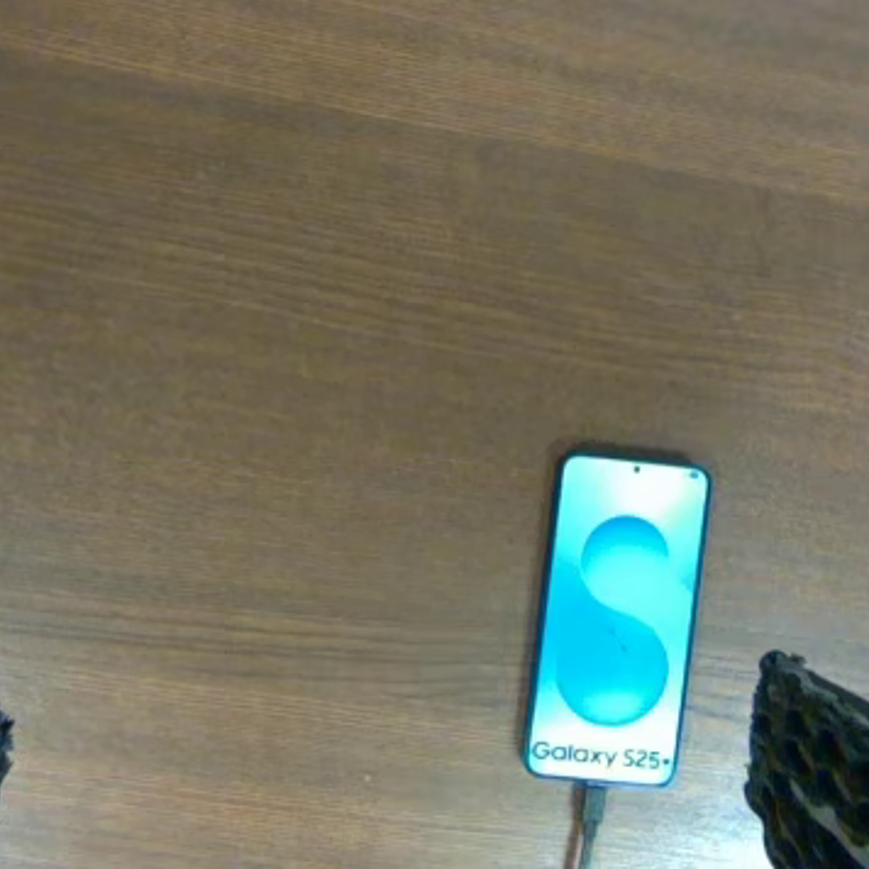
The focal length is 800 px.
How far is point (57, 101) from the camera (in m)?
0.369
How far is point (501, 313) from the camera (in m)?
0.385
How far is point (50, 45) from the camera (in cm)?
36.8
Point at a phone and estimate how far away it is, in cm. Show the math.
Position in the image: (628, 511)
Edges: (598, 783), (636, 456)
Apparent size = sqrt((636 - 598)**2 + (783 - 456)**2) = 329 px
True size ~ 16.0 cm
Distance from the camera = focal length * true size / apparent size = 800 * 16.0 / 329 = 38.9 cm
